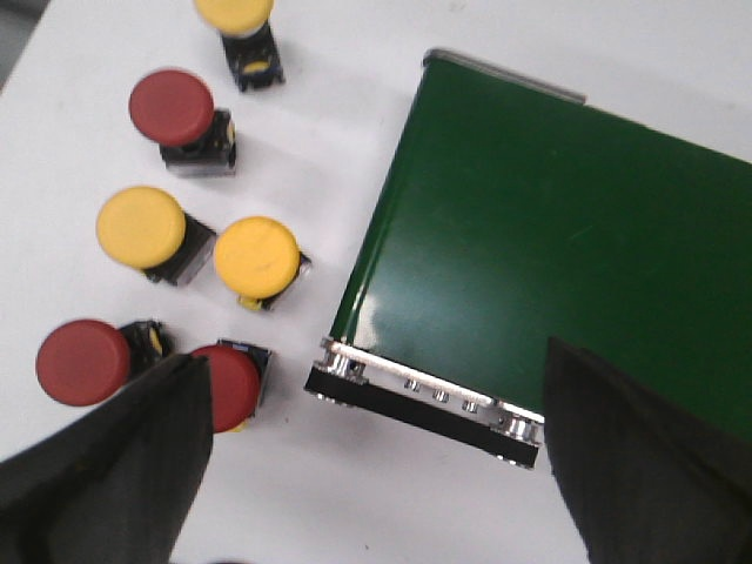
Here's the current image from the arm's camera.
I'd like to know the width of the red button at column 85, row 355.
3.8 centimeters.
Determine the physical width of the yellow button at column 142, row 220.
3.8 centimeters.
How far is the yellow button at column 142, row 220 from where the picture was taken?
25.9 centimeters.
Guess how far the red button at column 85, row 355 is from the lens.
24.8 centimeters.
